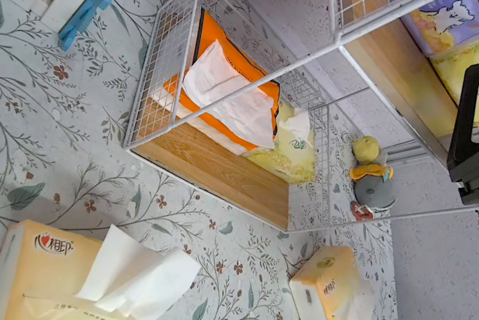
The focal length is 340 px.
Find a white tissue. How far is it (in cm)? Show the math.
Position in the image: (136, 282)
Edge pixels: (96, 257), (178, 297)
Size in pixels = √((178 − 96)² + (297 − 257)²) = 91 px
Actual size ≈ 6.9 cm
Distance = focal length × actual size / size in pixels = 340 × 6.9 / 91 = 25.8 cm
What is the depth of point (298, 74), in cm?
65.3
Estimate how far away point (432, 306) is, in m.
0.765
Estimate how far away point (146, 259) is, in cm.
26.3
